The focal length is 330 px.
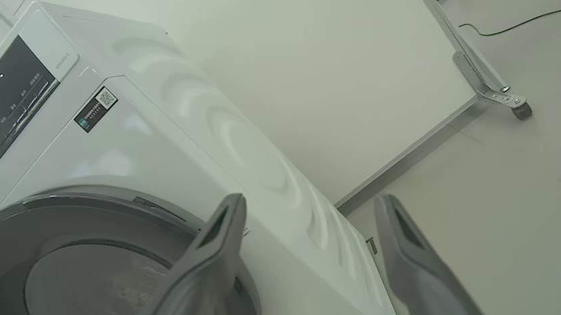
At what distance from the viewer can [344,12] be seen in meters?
0.972

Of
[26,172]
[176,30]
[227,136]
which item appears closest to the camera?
[26,172]

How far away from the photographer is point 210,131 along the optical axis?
1.954 ft

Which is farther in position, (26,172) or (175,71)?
(175,71)

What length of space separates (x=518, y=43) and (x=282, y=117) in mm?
1016

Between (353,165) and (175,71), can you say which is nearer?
(175,71)

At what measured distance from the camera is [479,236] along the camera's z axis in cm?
72.8

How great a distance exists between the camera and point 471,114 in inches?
45.68

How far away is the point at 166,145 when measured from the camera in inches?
17.89

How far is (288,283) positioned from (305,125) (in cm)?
64.0

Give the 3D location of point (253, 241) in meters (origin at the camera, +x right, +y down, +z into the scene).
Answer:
(-0.042, 0.127, 0.497)

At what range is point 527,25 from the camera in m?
1.377

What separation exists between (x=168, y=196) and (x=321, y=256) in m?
0.287

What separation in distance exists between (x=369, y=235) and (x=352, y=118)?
0.377m

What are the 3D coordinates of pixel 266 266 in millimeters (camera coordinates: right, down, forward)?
(-23, 171, 513)

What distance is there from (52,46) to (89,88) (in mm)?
61

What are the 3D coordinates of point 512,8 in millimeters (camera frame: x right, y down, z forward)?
(1113, -719, 1622)

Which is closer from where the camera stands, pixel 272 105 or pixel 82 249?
pixel 82 249

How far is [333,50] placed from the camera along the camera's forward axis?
100.7cm

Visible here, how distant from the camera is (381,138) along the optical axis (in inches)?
43.62

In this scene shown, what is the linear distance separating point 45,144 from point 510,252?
827mm

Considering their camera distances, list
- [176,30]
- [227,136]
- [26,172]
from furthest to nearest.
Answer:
1. [176,30]
2. [227,136]
3. [26,172]

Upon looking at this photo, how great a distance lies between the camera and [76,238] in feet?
1.616
